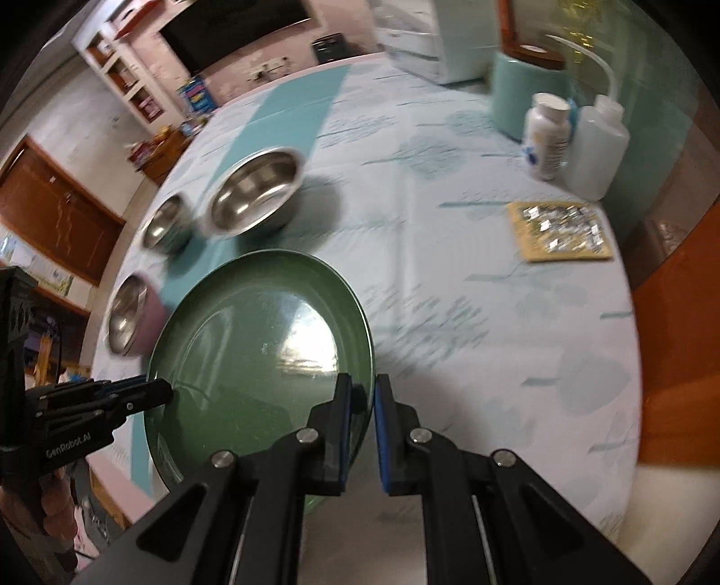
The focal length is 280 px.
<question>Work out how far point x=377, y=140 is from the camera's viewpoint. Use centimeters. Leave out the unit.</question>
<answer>34.1</answer>
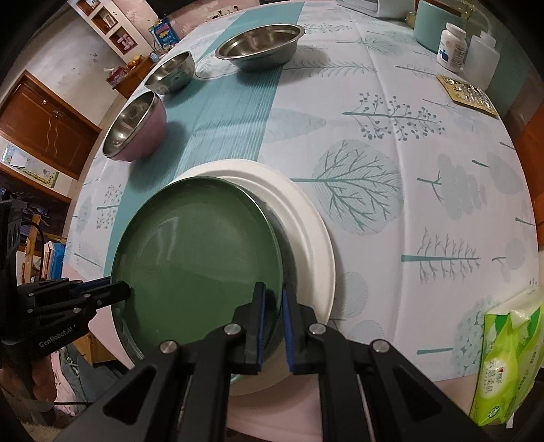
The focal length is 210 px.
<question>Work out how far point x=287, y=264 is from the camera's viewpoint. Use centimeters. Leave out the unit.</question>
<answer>12.4</answer>
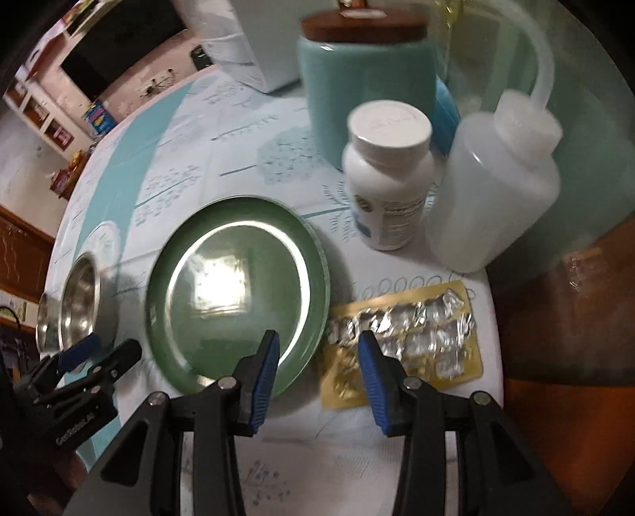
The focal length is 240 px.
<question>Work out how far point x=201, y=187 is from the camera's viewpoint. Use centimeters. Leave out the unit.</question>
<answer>24.5</answer>
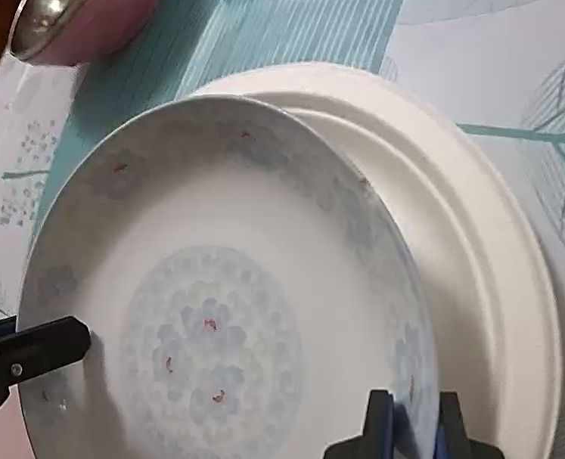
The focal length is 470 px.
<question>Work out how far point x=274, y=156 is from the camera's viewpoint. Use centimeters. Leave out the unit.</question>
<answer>15.1</answer>
